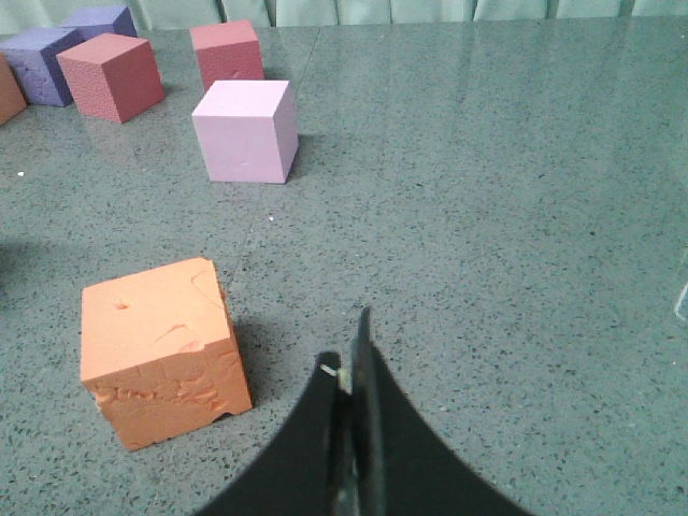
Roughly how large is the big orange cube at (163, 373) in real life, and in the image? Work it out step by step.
Physical size: about 8.2 cm
Endpoints: (132, 275), (182, 433)
Size in the image = sqrt((182 - 132)^2 + (433 - 275)^2) = 166 px
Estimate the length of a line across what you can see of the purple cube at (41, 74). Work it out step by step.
Physical size: about 7.6 cm
Endpoints: (41, 28), (41, 103)
Size in the image = 103 - 28 = 75 px
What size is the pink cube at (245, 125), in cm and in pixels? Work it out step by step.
Physical size: about 8.0 cm
Endpoints: (245, 81), (245, 181)
Size in the image = 181 - 81 = 100 px
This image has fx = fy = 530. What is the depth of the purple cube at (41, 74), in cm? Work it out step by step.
Depth = focal length * physical size / size in the image = 530 * 7.6 / 75 = 53.7 cm
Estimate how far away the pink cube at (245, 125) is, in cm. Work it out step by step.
Depth = focal length * physical size / size in the image = 530 * 8.0 / 100 = 42.4 cm
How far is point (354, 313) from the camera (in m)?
0.319
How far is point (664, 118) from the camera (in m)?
0.469
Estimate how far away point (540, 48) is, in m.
0.596
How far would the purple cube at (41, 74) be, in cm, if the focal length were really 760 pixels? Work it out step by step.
Depth = focal length * physical size / size in the image = 760 * 7.6 / 75 = 77.0 cm
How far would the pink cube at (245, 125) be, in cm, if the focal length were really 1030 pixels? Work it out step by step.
Depth = focal length * physical size / size in the image = 1030 * 8.0 / 100 = 82.4 cm
